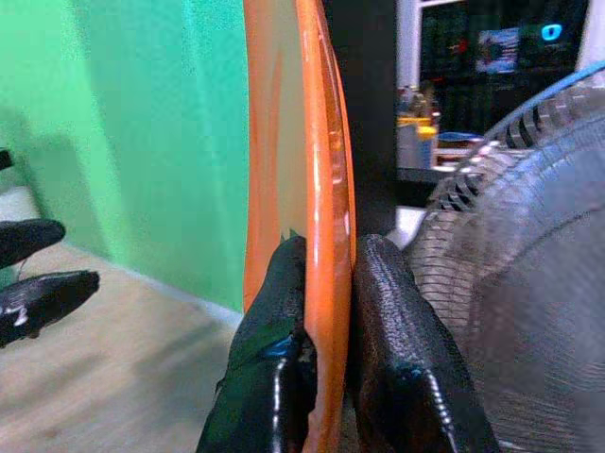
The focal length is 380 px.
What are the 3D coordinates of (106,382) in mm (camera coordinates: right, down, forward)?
(-167, 137, 324)

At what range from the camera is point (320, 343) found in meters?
0.06

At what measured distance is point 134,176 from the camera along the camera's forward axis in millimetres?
432

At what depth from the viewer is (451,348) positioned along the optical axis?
0.202 ft

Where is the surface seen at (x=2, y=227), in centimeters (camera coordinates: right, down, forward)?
(-18.2, 0.4, 23.1)

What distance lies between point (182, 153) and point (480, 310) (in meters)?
0.29

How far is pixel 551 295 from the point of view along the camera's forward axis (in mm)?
255

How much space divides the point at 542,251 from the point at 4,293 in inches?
12.61

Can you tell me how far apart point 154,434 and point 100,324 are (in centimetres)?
19.0

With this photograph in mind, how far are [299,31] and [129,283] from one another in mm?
489

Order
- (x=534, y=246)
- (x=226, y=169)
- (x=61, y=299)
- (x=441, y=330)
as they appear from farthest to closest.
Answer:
(x=226, y=169) > (x=534, y=246) > (x=61, y=299) > (x=441, y=330)

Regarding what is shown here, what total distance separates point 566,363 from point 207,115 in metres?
0.32

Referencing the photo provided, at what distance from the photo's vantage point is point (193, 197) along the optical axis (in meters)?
0.38

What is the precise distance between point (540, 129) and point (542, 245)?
0.08m

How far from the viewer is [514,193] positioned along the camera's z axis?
0.27 m

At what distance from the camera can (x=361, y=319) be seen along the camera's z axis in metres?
0.07

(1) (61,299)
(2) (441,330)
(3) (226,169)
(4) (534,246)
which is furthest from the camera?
(3) (226,169)

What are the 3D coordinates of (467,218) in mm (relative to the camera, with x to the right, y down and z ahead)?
(122, -3, 283)

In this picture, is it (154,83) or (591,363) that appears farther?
(154,83)

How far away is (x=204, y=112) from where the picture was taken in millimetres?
324

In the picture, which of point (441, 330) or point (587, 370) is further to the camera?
point (587, 370)

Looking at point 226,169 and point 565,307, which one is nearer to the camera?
point 565,307

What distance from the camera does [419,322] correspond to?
0.06 meters
